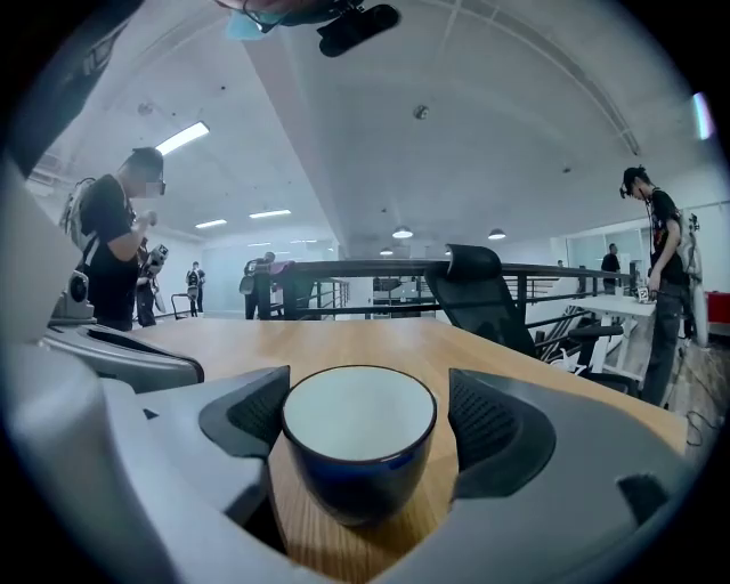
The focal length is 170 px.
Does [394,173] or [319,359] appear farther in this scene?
[394,173]

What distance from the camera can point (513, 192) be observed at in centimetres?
313.4

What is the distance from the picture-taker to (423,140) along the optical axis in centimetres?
231.1

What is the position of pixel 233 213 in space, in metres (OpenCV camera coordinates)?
(-3.977, -2.201, 4.116)

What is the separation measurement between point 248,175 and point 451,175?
4.46m

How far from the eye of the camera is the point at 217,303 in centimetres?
470.9

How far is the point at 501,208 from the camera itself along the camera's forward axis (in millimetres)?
3815

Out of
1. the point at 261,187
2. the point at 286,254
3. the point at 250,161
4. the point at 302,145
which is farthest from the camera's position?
the point at 286,254

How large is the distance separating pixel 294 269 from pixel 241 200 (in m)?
4.78

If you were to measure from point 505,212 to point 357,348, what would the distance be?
582.5 centimetres

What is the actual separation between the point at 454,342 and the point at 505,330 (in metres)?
0.45

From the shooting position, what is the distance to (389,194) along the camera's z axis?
3781 millimetres

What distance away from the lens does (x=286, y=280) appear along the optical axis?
0.81 metres

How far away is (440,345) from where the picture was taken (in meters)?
0.39

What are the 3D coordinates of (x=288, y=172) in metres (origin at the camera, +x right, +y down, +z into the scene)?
(-1.750, -2.552, 3.195)

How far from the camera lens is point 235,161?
8.176 ft

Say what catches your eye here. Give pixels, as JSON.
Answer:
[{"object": "cup", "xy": [359, 457]}]

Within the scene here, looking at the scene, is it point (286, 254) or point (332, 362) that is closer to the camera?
point (332, 362)
